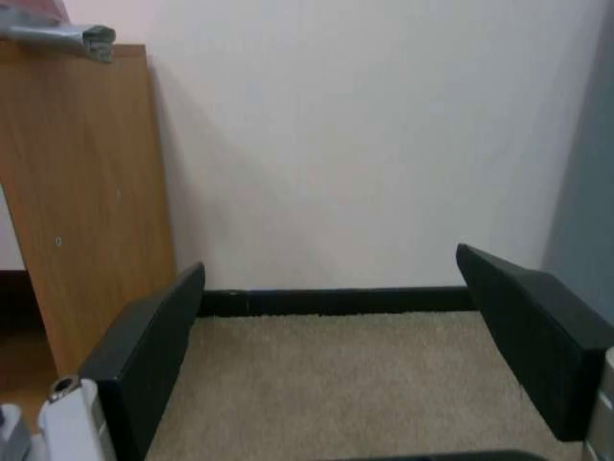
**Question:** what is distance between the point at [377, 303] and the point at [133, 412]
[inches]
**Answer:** They're about 27.8 in apart.

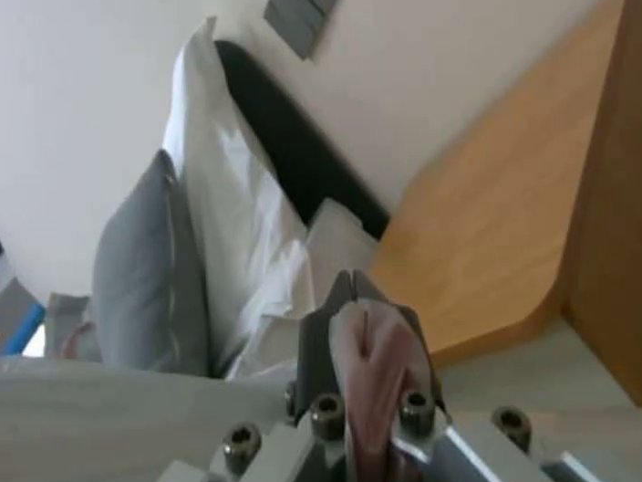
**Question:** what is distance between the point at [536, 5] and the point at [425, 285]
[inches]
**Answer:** They're about 11.3 in apart.

